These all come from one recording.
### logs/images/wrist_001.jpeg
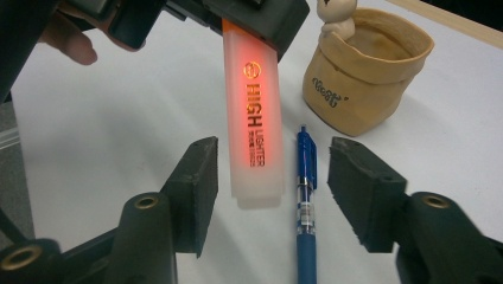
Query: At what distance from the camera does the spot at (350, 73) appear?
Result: ~7.0 in.
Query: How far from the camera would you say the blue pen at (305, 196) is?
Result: ~7.1 in.
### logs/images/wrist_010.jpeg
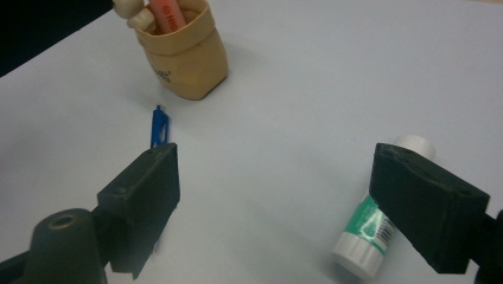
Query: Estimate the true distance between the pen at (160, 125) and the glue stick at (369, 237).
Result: ~7.8 in.
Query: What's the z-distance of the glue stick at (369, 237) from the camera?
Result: ~5.4 in.
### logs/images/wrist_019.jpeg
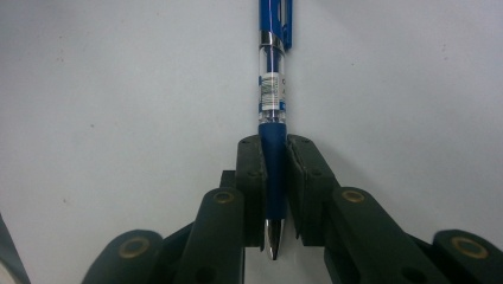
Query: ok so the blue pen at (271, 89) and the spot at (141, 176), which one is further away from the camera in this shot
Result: The spot at (141, 176).
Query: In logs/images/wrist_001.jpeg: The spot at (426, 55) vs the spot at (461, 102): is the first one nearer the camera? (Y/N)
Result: Y.
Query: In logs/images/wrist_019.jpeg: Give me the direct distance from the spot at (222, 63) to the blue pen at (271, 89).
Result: ~1.8 in.
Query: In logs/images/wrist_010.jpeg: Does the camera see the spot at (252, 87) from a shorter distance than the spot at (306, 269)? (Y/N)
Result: N.
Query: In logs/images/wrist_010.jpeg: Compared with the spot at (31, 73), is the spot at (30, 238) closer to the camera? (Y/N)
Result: Y.
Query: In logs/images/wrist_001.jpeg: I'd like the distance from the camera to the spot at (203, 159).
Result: ~3.3 in.
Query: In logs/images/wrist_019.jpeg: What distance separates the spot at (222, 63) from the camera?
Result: ~5.0 in.
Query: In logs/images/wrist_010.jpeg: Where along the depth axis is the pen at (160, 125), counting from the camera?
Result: ~9.7 in.
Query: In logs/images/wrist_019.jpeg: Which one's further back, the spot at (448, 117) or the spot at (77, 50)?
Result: The spot at (77, 50).
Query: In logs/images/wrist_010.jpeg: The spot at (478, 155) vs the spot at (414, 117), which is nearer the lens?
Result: The spot at (478, 155).
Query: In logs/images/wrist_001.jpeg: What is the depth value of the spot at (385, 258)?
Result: ~6.3 in.
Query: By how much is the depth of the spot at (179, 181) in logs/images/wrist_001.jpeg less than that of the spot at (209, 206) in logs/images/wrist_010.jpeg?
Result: 5.0 in.
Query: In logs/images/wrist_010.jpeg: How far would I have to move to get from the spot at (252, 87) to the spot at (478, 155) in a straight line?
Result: ~7.4 in.
